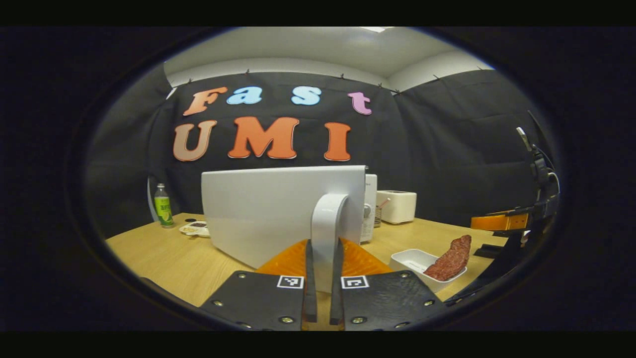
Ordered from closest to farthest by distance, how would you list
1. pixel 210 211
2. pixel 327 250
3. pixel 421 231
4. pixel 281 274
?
pixel 281 274, pixel 327 250, pixel 210 211, pixel 421 231

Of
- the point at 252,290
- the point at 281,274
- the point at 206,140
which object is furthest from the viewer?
the point at 206,140

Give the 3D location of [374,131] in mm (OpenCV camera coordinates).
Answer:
(399, -403, 1023)

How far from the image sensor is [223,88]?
2.506 ft

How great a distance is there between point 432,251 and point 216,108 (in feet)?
4.15

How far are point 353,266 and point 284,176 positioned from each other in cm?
12.2

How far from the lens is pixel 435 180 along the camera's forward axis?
77.0 centimetres

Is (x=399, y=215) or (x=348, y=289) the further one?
(x=399, y=215)

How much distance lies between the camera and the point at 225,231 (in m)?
0.25

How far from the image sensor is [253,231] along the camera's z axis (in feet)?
0.67

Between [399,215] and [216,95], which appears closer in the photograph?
[399,215]

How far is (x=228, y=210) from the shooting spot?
22.7 cm

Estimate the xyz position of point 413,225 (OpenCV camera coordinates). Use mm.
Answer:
(383, 201, 539)

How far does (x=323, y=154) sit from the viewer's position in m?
0.91

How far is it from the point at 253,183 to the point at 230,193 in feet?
0.20

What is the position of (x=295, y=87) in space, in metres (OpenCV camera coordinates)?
(-0.153, -0.706, 0.874)

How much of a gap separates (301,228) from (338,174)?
0.07 metres

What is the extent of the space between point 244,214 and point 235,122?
815 mm

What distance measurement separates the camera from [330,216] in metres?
0.13

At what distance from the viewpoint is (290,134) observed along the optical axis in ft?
2.82

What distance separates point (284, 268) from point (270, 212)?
4.04 inches

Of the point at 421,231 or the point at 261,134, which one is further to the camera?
the point at 261,134

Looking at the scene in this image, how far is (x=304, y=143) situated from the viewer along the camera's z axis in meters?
0.88
